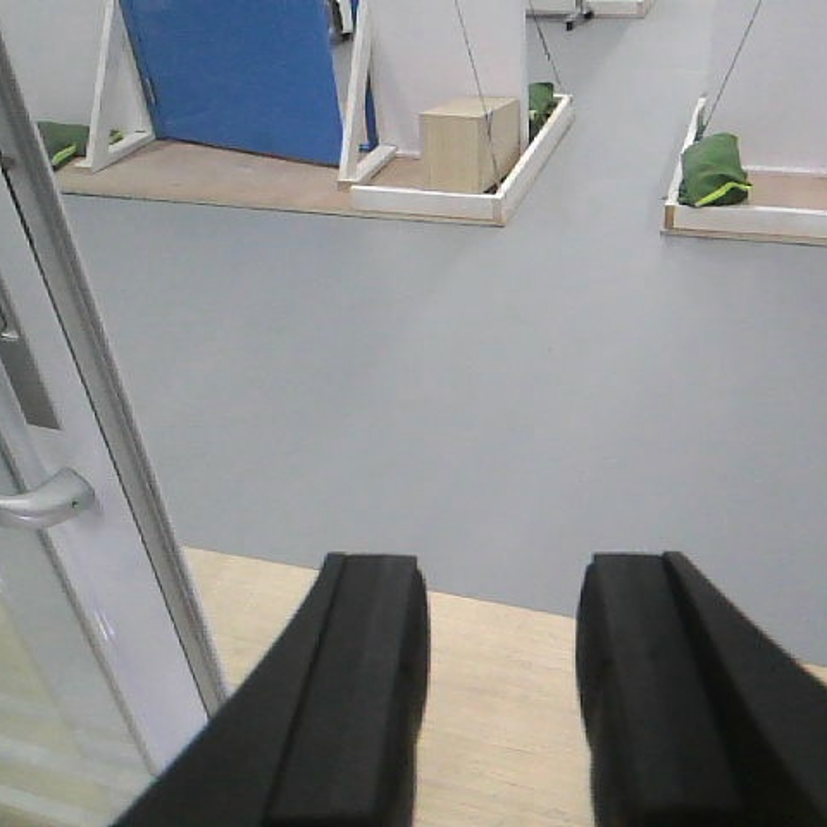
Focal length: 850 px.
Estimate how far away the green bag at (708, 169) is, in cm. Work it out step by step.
True span ~ 16.9 cm
Endpoints: (683, 171), (741, 167)
Span in the image = sqrt((741 - 683)**2 + (171 - 167)**2) = 58 px
Depth = focal length * true span / span in the image = 850 * 16.9 / 58 = 247.7 cm
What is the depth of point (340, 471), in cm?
168.4
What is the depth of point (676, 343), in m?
2.046
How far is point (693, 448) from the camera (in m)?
1.721
